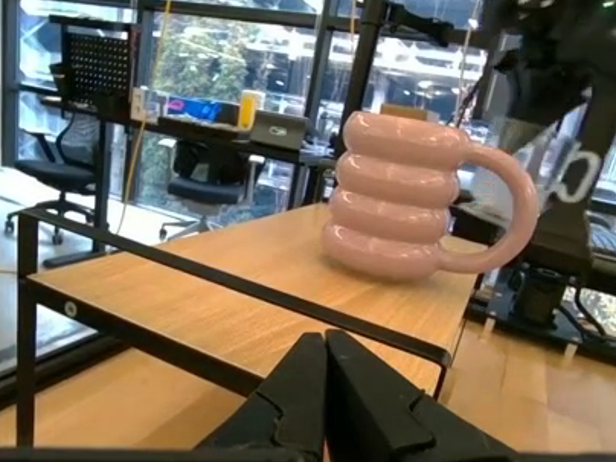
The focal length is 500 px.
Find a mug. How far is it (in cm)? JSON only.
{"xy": [394, 195], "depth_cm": 30.7}
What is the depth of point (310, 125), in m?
1.780
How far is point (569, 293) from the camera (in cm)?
79.4
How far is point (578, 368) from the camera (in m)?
0.627
